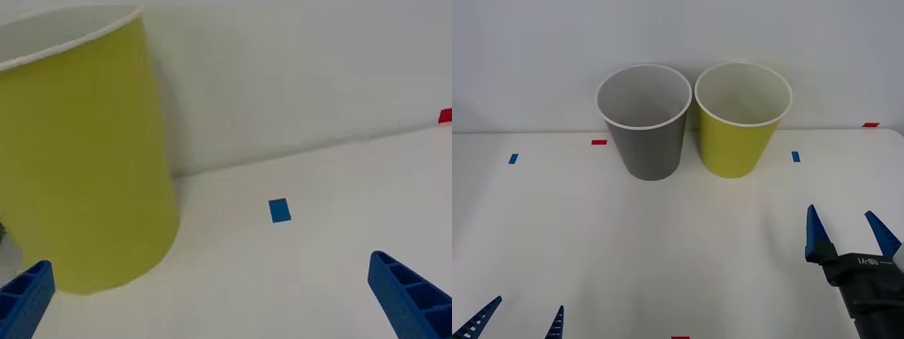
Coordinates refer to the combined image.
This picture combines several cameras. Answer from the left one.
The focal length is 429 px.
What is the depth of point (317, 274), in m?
0.368
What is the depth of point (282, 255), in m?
0.397
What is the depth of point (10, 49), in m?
0.441
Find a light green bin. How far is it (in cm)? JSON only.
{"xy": [67, 151], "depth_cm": 32.1}
